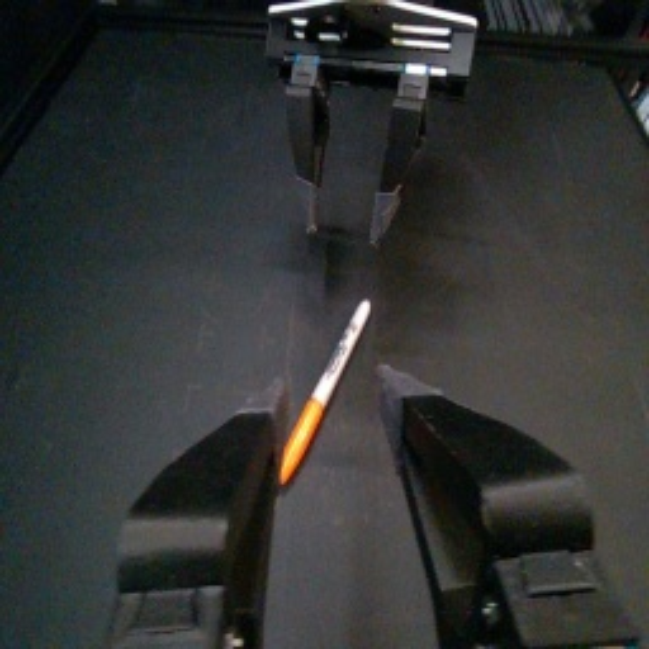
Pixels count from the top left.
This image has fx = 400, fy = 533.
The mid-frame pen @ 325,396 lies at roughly 30.1 cm from the camera.
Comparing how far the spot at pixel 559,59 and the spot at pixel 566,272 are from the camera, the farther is the spot at pixel 559,59.
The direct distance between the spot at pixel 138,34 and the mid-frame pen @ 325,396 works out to 51.4 cm.
